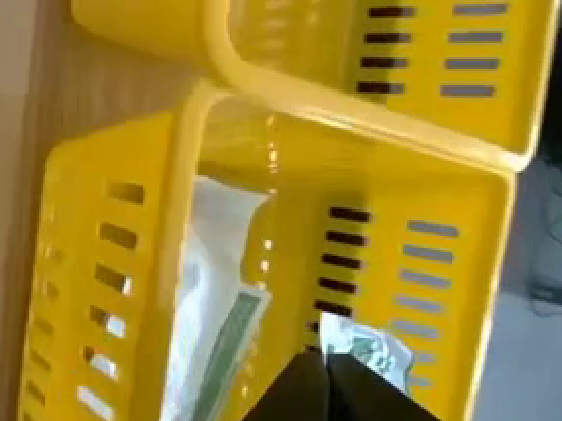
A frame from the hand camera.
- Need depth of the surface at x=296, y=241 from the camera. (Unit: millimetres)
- About 190 mm
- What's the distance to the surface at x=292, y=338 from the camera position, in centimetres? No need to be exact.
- About 19 cm
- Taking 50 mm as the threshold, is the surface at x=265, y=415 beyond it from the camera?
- Yep
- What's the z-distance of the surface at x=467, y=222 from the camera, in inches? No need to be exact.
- About 7 in
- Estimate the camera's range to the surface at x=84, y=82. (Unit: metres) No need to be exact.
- About 0.14 m
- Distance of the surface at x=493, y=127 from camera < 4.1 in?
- Nope
